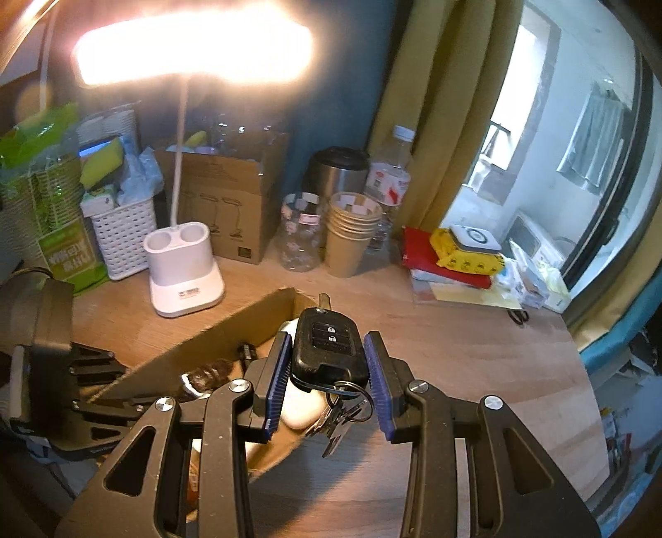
distance camera to the point at (310,253): 36.9 cm
distance from camera to the black car key @ (329,351): 11.2 cm
lens-to-point at (310,118) distance: 33.1 cm
the point at (188,232) depth from viewpoint: 30.4 cm
